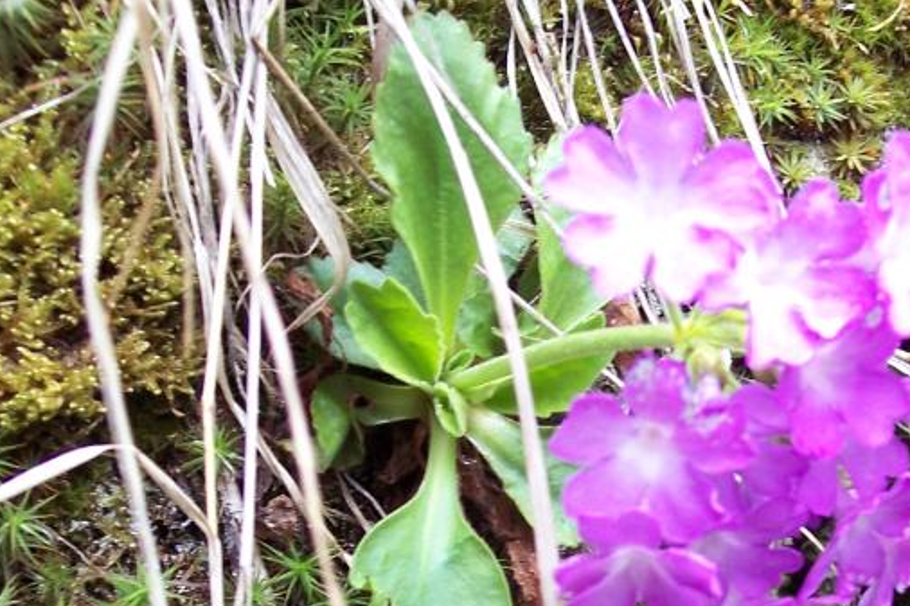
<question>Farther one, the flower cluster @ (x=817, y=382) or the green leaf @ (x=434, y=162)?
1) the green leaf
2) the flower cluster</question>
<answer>1</answer>
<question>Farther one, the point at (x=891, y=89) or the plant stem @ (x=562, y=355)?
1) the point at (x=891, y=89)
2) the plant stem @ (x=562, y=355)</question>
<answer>1</answer>
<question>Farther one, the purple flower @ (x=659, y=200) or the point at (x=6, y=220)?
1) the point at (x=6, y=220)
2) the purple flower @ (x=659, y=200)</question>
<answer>1</answer>
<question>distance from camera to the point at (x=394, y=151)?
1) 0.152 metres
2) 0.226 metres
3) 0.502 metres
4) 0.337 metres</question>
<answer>2</answer>
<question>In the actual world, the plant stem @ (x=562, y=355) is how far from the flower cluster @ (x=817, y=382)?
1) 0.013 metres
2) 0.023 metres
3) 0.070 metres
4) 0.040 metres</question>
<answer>4</answer>
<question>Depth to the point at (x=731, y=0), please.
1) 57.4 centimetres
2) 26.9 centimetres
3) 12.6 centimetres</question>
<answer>2</answer>
